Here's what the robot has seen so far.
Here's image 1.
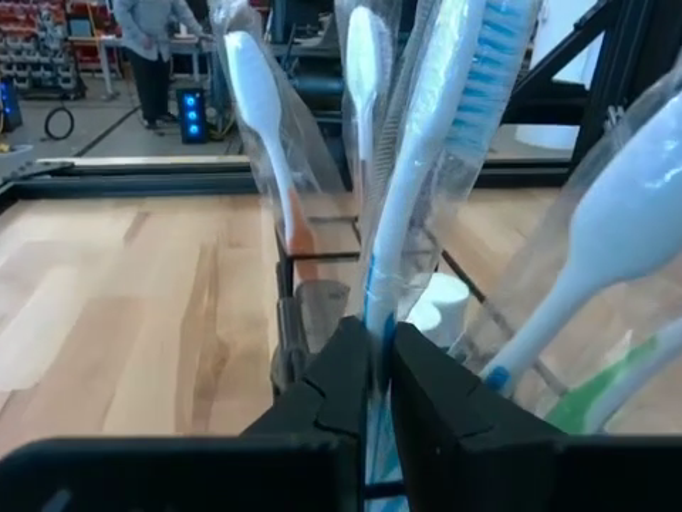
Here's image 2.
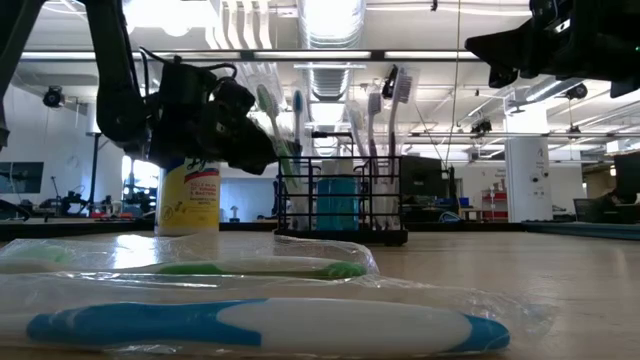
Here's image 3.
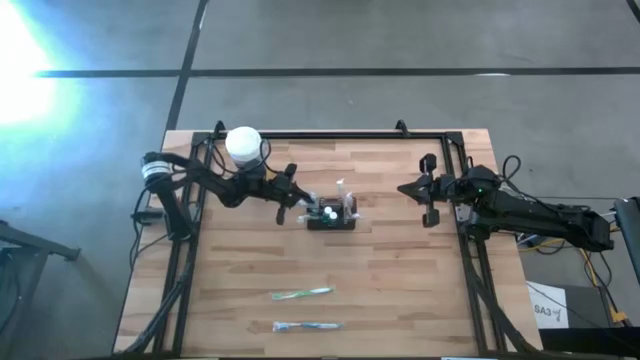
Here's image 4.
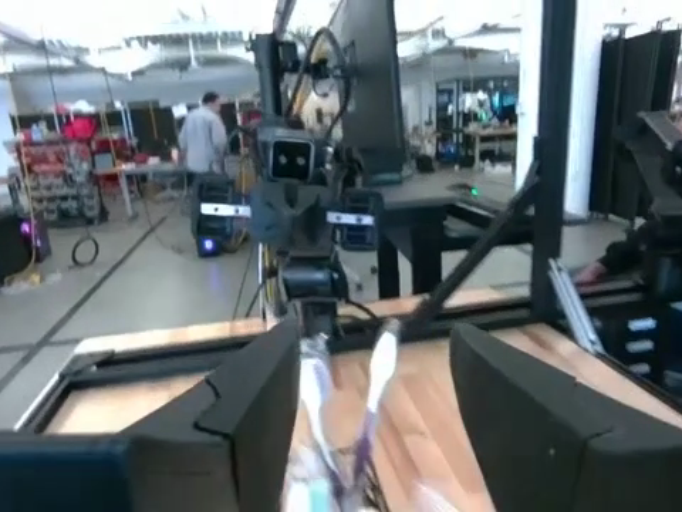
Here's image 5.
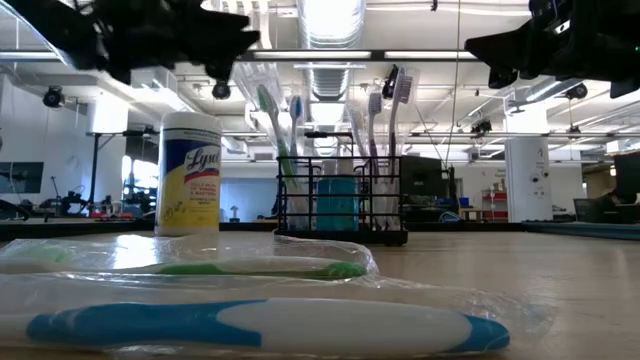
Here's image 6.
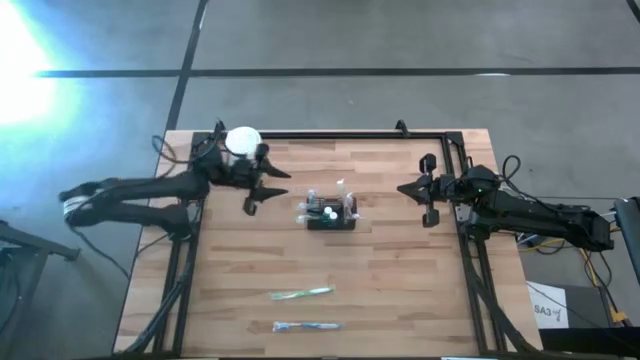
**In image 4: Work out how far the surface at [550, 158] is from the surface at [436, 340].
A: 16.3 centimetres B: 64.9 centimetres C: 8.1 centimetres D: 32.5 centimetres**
D

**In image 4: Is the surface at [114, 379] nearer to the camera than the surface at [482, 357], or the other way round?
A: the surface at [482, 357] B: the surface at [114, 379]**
A

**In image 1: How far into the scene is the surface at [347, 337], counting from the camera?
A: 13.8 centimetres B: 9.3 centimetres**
B

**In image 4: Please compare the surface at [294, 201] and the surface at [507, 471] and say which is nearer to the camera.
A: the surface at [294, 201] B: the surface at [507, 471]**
B

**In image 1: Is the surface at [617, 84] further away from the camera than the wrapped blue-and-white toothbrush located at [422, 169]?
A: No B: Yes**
B

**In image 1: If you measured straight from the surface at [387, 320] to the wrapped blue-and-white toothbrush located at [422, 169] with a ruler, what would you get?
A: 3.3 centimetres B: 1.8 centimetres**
A

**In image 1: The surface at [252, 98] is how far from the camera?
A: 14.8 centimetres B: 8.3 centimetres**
A

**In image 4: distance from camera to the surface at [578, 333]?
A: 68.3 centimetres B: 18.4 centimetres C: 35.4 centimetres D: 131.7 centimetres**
A

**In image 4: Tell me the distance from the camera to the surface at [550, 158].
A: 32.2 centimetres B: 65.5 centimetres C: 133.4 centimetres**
B

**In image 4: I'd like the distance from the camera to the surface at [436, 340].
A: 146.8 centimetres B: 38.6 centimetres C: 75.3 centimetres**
C

